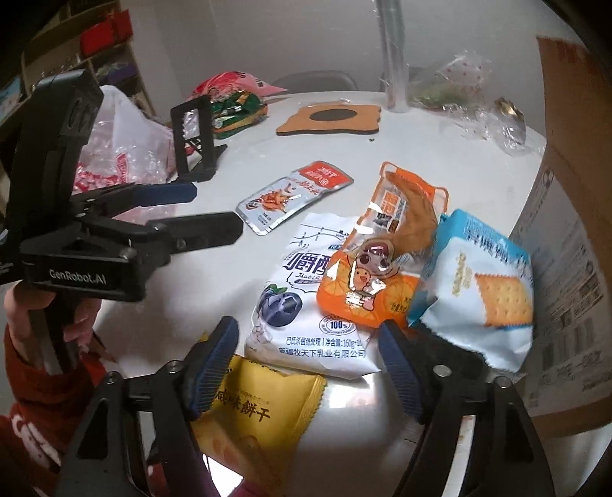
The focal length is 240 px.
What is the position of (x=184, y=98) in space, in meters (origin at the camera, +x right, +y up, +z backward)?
(-0.829, 1.119, -1.172)

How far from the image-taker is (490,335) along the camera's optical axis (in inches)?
3.01

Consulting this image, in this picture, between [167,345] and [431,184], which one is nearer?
[167,345]

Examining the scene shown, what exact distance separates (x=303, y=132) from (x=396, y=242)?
0.321 metres

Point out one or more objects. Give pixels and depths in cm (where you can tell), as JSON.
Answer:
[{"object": "orange snack pack", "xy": [386, 260], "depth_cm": 13.7}, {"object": "blue cracker pack", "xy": [478, 291], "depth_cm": 8.4}, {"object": "white yogurt pouch", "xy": [310, 291], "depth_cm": 13.2}, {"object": "cardboard box", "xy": [566, 229]}, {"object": "yellow biscuit pack", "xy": [260, 417], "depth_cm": 10.4}]

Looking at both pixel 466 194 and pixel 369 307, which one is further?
pixel 466 194

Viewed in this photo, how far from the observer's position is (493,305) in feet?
0.266

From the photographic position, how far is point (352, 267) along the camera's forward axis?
135 mm

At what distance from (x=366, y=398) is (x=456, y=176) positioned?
0.271 meters

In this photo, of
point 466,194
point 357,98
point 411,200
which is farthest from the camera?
point 357,98

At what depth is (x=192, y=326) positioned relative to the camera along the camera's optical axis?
168 millimetres

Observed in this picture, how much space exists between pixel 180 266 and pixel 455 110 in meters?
0.547

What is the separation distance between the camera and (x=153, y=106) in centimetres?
101.2

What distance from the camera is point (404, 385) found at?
0.246 feet

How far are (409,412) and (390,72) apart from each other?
1.805ft

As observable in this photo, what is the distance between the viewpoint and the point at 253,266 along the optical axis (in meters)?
0.197

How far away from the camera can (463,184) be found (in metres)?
0.226

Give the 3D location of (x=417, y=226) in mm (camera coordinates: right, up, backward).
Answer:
(86, 26, -164)
